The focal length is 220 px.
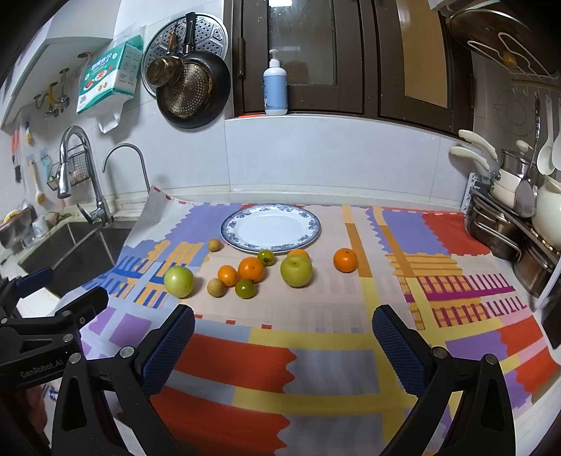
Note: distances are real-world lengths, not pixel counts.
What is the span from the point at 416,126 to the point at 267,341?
652mm

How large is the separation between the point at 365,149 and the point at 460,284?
0.388m

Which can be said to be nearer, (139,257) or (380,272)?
(380,272)

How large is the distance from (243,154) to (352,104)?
1.096 ft

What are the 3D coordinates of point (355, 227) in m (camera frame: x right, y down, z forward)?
(0.168, -0.032, 0.487)

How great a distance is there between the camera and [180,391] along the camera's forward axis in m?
0.179

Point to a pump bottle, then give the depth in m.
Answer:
(275,88), 0.436 m

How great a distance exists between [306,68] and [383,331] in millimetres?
642

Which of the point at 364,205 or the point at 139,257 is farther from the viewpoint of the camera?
the point at 364,205

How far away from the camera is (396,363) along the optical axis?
0.075 m

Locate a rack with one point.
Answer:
(515, 224)

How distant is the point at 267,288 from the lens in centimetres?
33.0

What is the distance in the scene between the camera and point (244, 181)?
1.894 feet

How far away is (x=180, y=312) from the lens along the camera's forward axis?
9.4 cm

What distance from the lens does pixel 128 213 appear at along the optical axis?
0.630 meters

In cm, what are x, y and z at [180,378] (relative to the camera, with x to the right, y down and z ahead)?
(-12.0, 15.9, 19.3)

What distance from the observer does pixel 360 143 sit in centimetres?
48.2

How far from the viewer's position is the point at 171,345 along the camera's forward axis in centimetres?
7.8

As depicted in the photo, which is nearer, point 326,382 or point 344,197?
point 326,382
